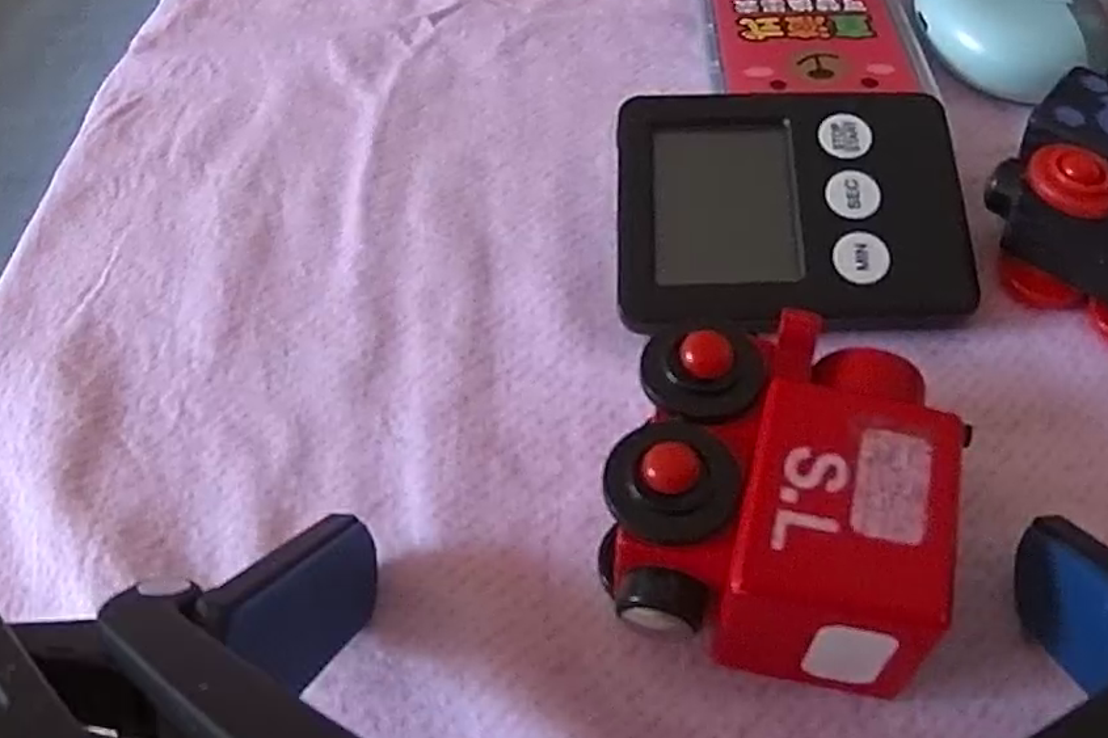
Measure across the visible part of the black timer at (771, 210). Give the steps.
Actual span ≈ 6.7 cm
Opposite edges: (620, 214), (963, 207)
Apparent span = √((963 − 620)² + (214 − 207)²) = 343 px
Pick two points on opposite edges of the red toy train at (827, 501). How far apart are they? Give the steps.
Actual span ≈ 4.8 cm
Opposite edges: (609, 458), (956, 527)
Apparent span = √((956 − 609)² + (527 − 458)²) = 354 px
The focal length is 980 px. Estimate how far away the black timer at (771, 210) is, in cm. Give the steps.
Depth = focal length × actual span / apparent span = 980 × 6.7 / 343 = 19.1 cm
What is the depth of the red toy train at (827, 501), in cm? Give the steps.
Depth = focal length × actual span / apparent span = 980 × 4.8 / 354 = 13.3 cm
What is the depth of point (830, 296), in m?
0.179
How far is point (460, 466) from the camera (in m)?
0.163
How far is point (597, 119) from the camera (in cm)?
23.0
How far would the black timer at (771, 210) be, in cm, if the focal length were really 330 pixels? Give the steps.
Depth = focal length × actual span / apparent span = 330 × 6.7 / 343 = 6.4 cm
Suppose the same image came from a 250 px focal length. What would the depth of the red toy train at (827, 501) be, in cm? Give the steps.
Depth = focal length × actual span / apparent span = 250 × 4.8 / 354 = 3.4 cm
